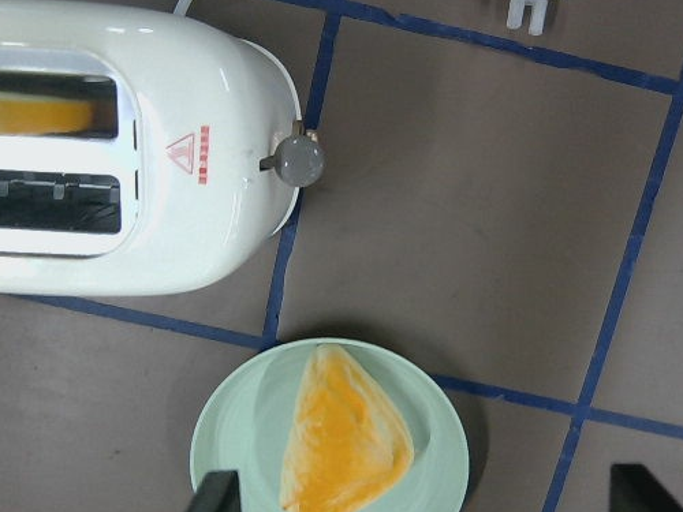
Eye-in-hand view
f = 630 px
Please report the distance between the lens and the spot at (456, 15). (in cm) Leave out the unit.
40.5
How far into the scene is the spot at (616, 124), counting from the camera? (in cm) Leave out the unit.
41.4
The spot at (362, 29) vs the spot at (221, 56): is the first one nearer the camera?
no
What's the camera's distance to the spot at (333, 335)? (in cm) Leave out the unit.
45.7
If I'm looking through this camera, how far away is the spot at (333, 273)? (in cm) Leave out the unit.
44.7
